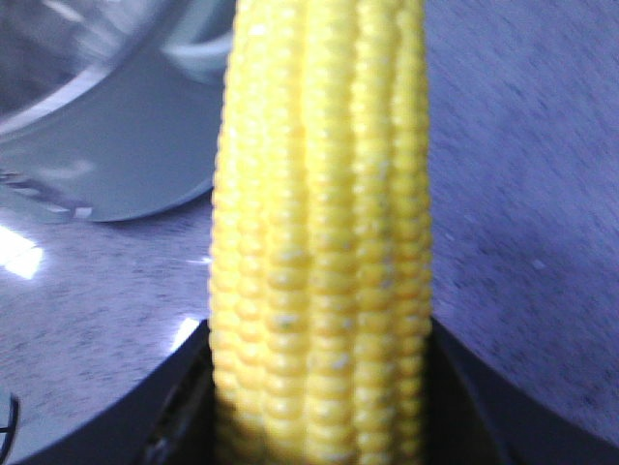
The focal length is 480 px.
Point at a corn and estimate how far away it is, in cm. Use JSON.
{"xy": [324, 223], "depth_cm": 8.1}
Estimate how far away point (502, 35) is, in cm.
30.5
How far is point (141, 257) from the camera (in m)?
0.323
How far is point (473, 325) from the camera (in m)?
0.267
